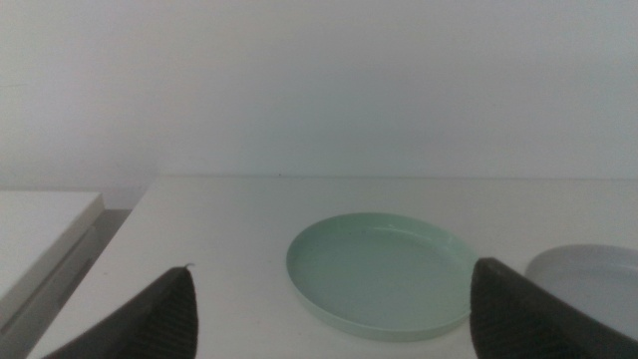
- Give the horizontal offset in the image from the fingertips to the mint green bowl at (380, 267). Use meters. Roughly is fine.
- 0.06 m to the right
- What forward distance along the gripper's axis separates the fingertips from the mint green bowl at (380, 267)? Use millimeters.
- 287 mm
